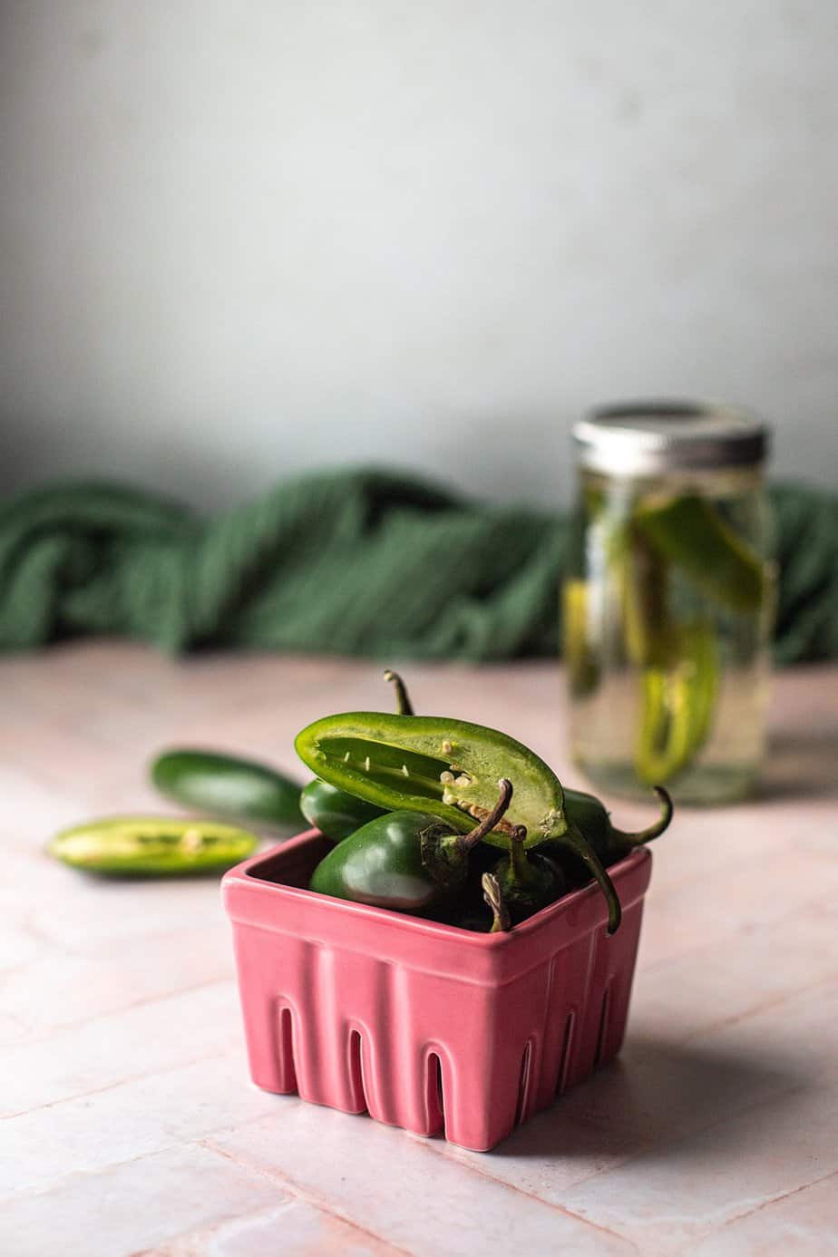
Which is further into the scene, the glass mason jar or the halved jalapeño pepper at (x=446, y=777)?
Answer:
The glass mason jar
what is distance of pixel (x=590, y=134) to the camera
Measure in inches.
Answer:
Approximately 52.9 in
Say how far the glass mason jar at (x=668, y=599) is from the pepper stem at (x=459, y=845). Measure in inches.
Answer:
Approximately 14.0 in
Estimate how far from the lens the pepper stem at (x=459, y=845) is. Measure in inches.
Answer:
Approximately 29.5 in
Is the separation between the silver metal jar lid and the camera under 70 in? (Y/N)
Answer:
Y
